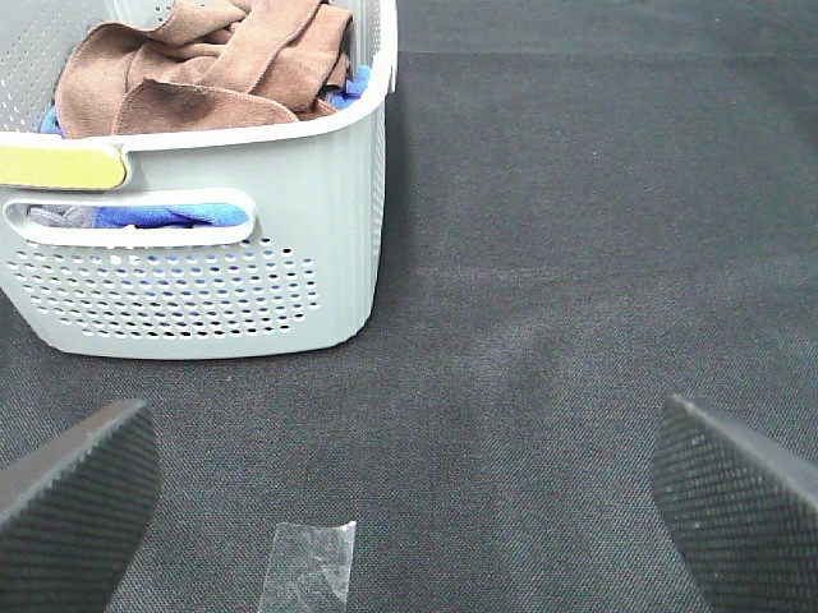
If the end effector wanted to touch the towel at pixel (205, 64), how should it shift along each of its own axes?
left by 150 millimetres, up by 53 millimetres, forward by 420 millimetres
How far must the end effector move forward until its tips are level with the basket at pixel (257, 257)?
about 228 millimetres
I need to center on the basket at pixel (257, 257). Shift left or right?
left
I need the approach-axis distance from the fingertips to the blue cloth at pixel (192, 212).
about 227 millimetres
Where does the blue cloth at pixel (192, 212) sit laterally compared with the fingertips?
left by 111 millimetres
